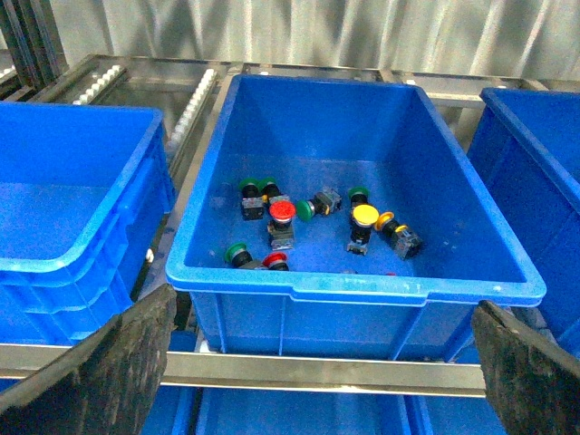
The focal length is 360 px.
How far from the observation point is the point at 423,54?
1110 millimetres

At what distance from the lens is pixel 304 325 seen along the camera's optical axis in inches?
15.77

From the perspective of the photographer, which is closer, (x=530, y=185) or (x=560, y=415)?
(x=560, y=415)

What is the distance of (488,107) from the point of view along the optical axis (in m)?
0.637

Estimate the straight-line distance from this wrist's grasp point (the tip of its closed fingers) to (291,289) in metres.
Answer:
0.229

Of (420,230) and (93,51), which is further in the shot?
(93,51)

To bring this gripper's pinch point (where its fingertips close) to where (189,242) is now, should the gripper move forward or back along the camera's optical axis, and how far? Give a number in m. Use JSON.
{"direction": "forward", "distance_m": 0.256}

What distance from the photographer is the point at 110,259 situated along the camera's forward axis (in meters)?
0.412

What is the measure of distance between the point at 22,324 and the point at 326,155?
60.2 centimetres

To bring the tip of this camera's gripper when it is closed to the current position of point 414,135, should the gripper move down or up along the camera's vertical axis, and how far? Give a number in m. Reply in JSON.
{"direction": "up", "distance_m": 0.180}

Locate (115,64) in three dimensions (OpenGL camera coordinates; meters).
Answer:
(-0.568, 0.515, -1.169)

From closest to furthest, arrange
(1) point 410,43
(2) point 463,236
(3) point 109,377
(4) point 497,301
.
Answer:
(3) point 109,377
(4) point 497,301
(2) point 463,236
(1) point 410,43

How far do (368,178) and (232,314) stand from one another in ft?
1.497

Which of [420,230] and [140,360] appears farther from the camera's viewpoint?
[420,230]

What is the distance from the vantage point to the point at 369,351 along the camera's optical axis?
44.1 cm

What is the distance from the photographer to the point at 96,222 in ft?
1.246

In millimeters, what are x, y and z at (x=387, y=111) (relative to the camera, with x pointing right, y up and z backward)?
(195, 223, -720)

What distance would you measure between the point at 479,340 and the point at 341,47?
1180 millimetres

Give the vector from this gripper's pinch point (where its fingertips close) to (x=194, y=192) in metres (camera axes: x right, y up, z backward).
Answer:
(-0.118, 0.056, -0.311)

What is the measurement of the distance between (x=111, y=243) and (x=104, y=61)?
1.014 meters

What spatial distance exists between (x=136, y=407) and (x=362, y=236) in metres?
0.521

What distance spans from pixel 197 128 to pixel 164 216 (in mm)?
390

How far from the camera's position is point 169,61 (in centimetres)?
116.6

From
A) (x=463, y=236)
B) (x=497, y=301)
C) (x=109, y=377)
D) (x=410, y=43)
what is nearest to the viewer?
(x=109, y=377)

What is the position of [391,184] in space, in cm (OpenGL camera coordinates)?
(20.4, 7.6, -72.3)

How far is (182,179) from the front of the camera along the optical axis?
759 millimetres

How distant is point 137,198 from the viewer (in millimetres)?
454
